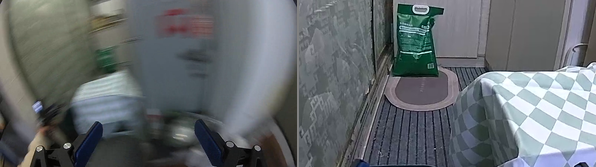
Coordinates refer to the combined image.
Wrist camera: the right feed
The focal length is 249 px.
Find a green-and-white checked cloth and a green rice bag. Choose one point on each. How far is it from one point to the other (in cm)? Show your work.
Green-and-white checked cloth: at (572, 116), depth ~ 27.6 cm
Green rice bag: at (416, 41), depth ~ 136.8 cm
Gap across the image ~ 52.4 cm
Depth gap = 136.8 - 27.6 = 109.2 cm
Distance = sqrt(gap across the image**2 + depth gap**2) = sqrt(52.4**2 + 109.2**2) = 121.1 cm
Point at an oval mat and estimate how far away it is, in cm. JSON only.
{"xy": [422, 90], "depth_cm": 127.2}
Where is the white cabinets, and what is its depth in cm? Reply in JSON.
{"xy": [496, 3], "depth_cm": 130.4}
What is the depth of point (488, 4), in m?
1.445
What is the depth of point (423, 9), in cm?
138.2
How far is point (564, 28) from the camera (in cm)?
66.8
